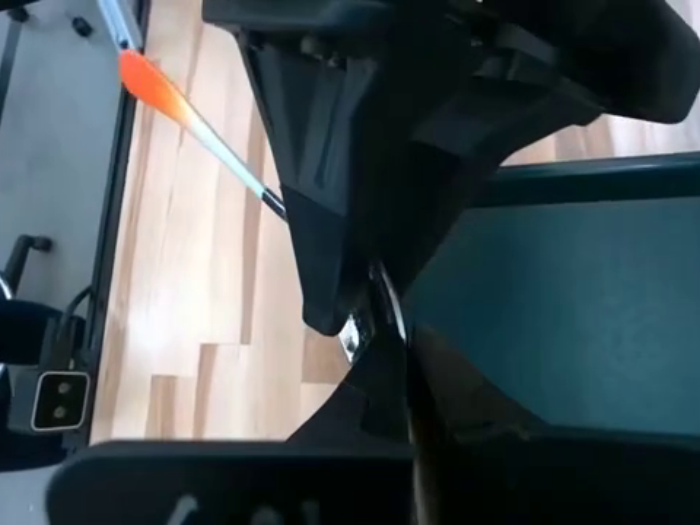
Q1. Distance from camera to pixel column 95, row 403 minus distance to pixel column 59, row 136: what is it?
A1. -1369 mm.

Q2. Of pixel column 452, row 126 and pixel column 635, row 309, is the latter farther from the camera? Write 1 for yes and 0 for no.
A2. 1

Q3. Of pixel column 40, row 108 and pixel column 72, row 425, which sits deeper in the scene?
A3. Pixel column 40, row 108.

